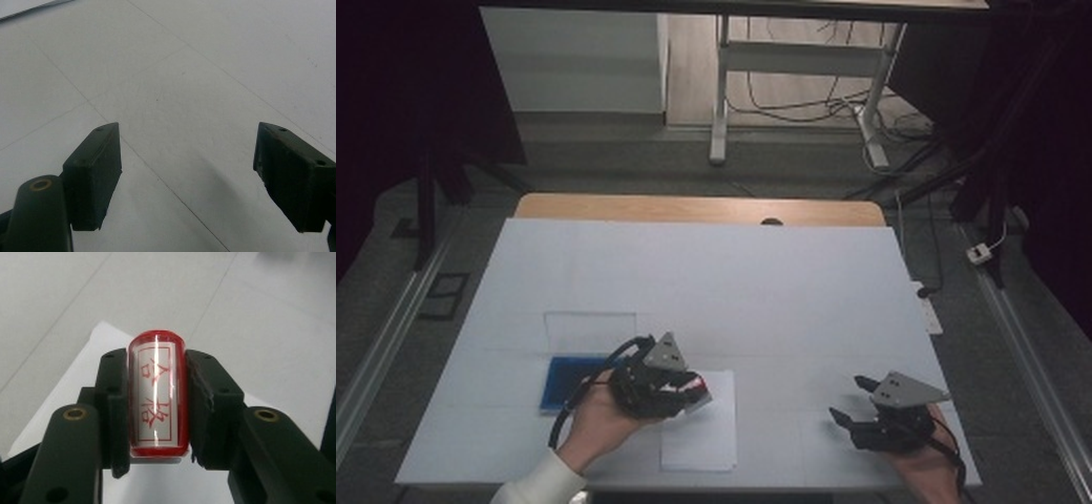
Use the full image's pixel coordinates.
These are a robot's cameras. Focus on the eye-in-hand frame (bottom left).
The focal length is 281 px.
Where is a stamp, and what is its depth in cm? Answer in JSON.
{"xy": [157, 399], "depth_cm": 10.2}
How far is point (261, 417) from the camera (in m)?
0.079
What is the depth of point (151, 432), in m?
0.101
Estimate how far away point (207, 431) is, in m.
0.086
